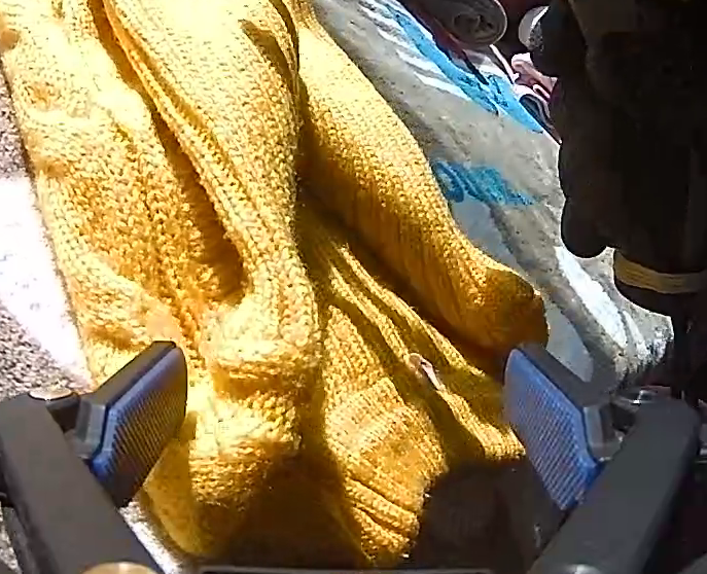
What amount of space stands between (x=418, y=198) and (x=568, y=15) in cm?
10.1

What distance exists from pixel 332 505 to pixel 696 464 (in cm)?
11.3

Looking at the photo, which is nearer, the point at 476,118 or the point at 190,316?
the point at 190,316

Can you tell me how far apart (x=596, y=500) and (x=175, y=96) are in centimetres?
16.0

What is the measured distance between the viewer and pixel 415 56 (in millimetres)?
558

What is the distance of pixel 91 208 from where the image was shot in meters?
0.180

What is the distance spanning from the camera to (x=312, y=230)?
25.4 cm

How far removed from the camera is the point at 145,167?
0.621 feet

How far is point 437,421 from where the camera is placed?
0.794 ft

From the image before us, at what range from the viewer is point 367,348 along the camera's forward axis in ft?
0.776

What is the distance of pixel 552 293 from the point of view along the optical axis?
436 millimetres

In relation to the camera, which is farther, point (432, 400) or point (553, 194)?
point (553, 194)

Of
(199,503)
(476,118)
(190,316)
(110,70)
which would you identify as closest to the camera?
(199,503)

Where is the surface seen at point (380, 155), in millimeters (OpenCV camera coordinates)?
(10, -47, 273)

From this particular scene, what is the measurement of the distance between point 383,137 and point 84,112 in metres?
0.125

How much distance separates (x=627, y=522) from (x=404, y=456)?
0.141 meters

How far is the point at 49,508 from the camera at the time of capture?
73 millimetres

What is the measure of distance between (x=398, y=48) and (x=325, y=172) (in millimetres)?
306

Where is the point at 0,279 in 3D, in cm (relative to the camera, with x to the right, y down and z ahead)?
(-7.8, 0.0, 15.8)

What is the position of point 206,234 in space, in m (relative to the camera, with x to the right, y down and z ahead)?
(-0.037, -0.013, 0.190)

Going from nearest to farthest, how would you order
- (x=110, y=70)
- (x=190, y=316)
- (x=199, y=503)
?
1. (x=199, y=503)
2. (x=190, y=316)
3. (x=110, y=70)

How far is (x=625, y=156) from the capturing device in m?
0.206

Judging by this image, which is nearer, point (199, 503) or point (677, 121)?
point (199, 503)
